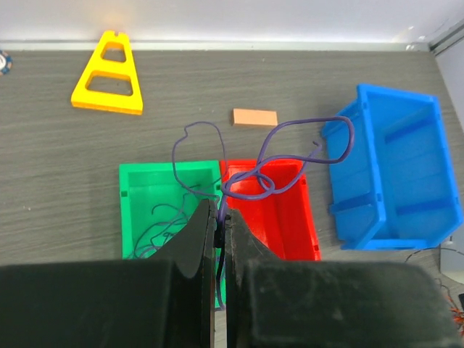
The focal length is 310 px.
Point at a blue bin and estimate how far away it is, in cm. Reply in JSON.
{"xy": [395, 208], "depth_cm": 55.1}
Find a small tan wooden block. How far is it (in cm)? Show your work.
Position in the image: (247, 117)
Opposite edges: (233, 116), (277, 118)
Apparent size = √((277 − 233)² + (118 − 116)²) = 44 px
Real size ≈ 7.4 cm
Depth = focal length × real size ÷ apparent size = 310 × 7.4 ÷ 44 = 52.1 cm
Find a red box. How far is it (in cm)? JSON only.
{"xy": [278, 215], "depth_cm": 47.9}
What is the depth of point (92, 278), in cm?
3.3
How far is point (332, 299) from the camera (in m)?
0.032
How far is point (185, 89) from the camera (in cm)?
49.5
